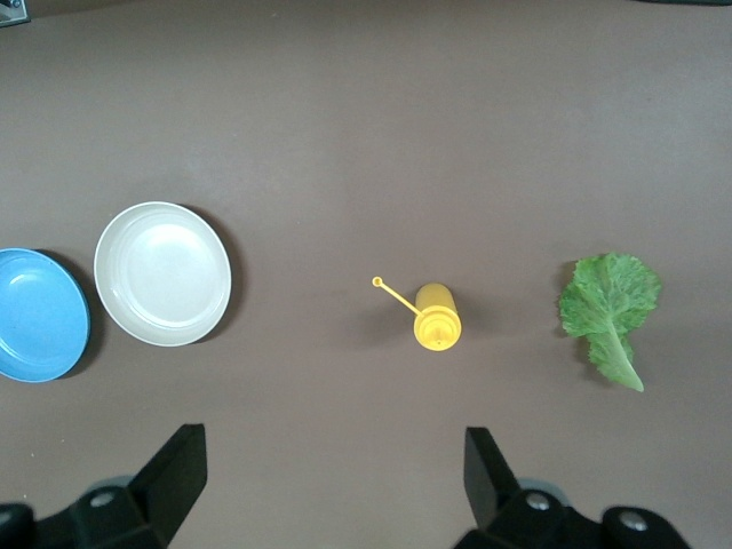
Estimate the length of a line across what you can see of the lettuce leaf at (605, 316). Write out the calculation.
Real size ≈ 14.0 cm
Edges: (597, 366), (616, 254)
Size in pixels = √((616 − 597)² + (366 − 254)²) = 114 px
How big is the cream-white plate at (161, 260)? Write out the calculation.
Real size ≈ 19.8 cm
Edges: (162, 203), (162, 345)
Size in pixels = 345 − 203 = 142 px
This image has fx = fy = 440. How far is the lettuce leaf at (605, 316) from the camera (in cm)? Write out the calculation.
Distance from the camera = focal length × real size / size in pixels = 440 × 14.0 / 114 = 54.0 cm
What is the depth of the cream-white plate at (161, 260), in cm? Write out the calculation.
Distance from the camera = focal length × real size / size in pixels = 440 × 19.8 / 142 = 61.4 cm
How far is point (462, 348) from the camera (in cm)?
58.9
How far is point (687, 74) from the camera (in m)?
0.509
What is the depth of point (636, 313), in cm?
54.2
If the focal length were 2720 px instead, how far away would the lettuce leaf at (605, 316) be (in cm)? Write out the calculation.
Distance from the camera = focal length × real size / size in pixels = 2720 × 14.0 / 114 = 334.0 cm
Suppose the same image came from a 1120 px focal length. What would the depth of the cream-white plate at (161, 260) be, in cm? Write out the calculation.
Distance from the camera = focal length × real size / size in pixels = 1120 × 19.8 / 142 = 156.2 cm
